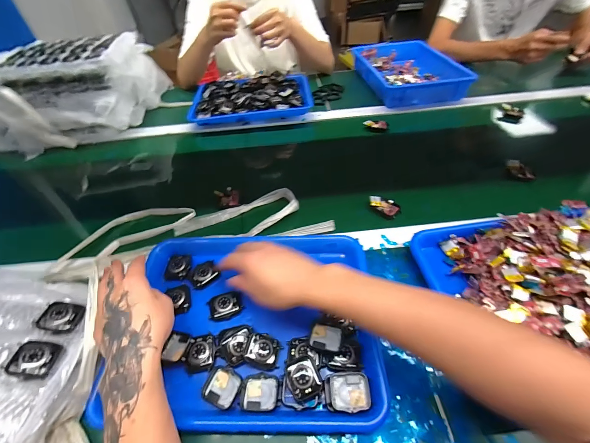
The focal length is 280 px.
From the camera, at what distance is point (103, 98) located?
67.8 centimetres

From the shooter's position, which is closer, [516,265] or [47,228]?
[516,265]

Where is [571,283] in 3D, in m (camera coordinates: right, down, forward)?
(0.314, 0.070, 0.316)

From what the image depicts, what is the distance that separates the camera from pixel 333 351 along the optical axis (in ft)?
1.110

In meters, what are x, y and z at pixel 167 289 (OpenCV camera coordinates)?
(-0.189, 0.100, 0.410)

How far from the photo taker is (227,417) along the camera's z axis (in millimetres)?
306

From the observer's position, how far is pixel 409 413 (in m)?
0.310

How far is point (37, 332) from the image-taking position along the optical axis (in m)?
0.318

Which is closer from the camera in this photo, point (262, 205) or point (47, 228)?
point (262, 205)

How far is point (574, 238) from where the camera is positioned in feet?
1.213

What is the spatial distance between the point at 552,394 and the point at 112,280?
1.386ft

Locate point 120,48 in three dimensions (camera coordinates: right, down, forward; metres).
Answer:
(-0.440, -0.437, 0.702)

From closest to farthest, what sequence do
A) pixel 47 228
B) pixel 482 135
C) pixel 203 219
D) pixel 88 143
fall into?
1. pixel 203 219
2. pixel 88 143
3. pixel 47 228
4. pixel 482 135

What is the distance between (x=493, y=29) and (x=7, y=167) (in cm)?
161.6

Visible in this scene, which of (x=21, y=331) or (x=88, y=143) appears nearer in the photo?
(x=21, y=331)

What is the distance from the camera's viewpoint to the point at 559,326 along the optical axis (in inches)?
12.07

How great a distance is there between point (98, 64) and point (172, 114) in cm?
25.0

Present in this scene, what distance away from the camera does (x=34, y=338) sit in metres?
0.313

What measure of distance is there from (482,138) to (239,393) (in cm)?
141.8

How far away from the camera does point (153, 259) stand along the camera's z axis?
429mm

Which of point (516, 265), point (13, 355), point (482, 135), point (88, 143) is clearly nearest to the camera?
point (13, 355)

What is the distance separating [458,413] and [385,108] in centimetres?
69.3

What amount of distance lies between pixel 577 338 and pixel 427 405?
172mm
